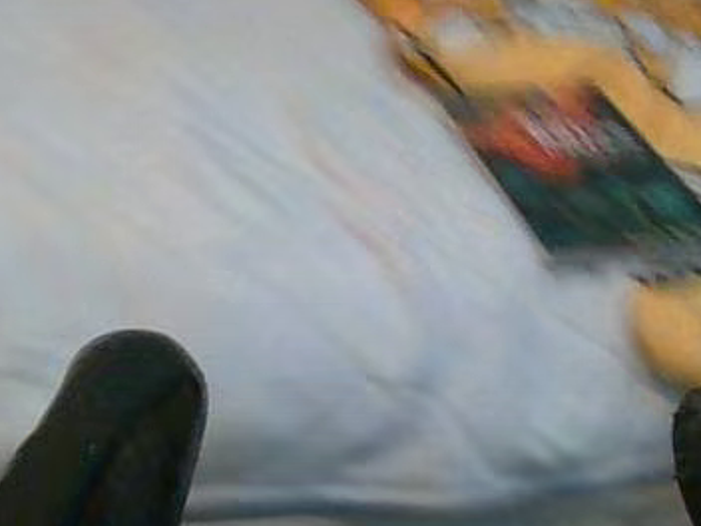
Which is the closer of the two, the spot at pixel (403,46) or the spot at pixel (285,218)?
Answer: the spot at pixel (285,218)
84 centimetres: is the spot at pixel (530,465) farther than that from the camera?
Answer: no
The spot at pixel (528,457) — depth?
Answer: about 40.6 centimetres
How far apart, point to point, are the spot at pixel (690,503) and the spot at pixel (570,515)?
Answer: about 36.0 centimetres
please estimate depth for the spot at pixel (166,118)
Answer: about 51.1 centimetres
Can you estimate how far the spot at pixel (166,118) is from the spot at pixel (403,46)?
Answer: about 25.6 centimetres
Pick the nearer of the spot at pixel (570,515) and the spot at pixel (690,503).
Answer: the spot at pixel (690,503)
